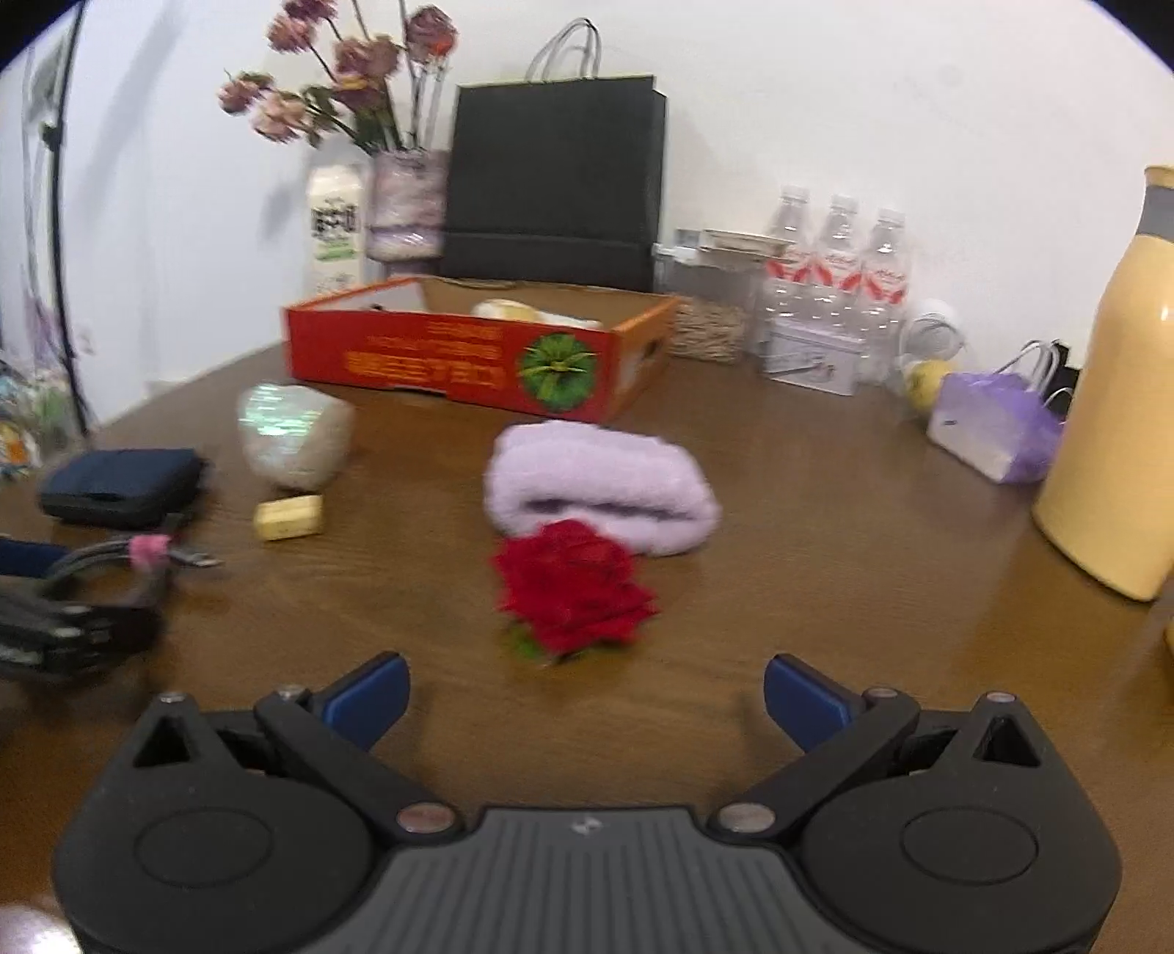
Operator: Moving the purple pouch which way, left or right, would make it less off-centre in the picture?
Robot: Left.
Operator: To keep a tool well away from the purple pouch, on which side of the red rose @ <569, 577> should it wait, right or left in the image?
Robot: Left.
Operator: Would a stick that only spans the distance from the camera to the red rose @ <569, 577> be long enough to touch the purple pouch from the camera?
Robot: No.
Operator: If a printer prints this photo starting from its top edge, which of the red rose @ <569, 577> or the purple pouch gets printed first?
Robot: The purple pouch.
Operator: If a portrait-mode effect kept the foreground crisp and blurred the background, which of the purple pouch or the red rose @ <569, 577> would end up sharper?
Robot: The red rose.
